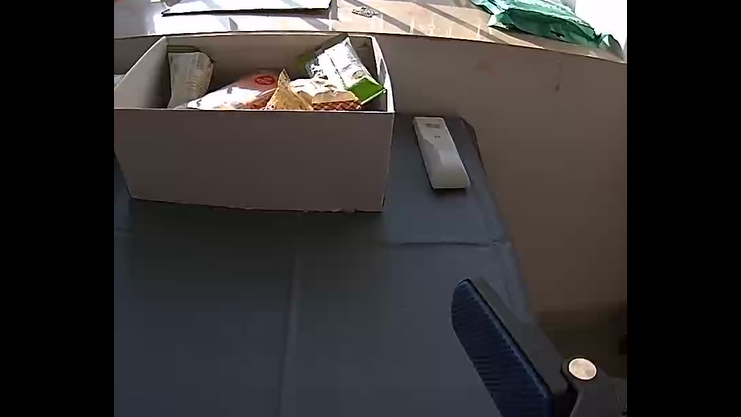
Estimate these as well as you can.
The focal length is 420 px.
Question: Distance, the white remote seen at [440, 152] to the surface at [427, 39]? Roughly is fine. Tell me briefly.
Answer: Around 17 centimetres, point to point.

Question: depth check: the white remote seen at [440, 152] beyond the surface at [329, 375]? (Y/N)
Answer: Y

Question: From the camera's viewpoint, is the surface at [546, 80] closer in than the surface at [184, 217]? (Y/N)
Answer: N

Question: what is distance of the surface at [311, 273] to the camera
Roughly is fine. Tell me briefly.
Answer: Close to 37 centimetres.

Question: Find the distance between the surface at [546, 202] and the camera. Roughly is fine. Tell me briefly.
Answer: 74 centimetres, roughly.

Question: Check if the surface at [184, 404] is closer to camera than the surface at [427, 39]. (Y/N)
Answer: Y

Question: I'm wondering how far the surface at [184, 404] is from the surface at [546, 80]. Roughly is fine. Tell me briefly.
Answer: That's roughly 61 centimetres.

